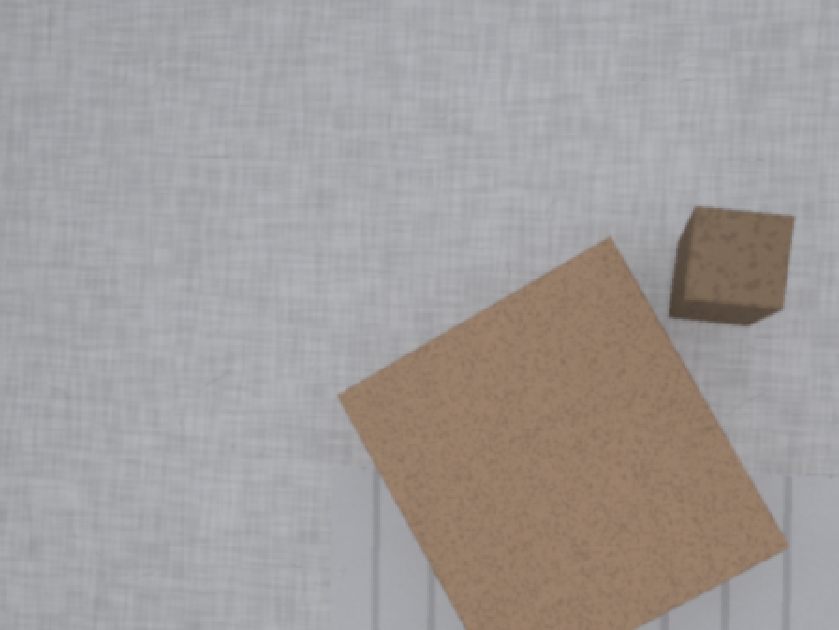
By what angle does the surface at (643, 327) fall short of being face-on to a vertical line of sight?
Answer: approx. 0°
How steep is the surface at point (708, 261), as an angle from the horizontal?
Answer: approx. 0°
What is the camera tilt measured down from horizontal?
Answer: approx. 79°
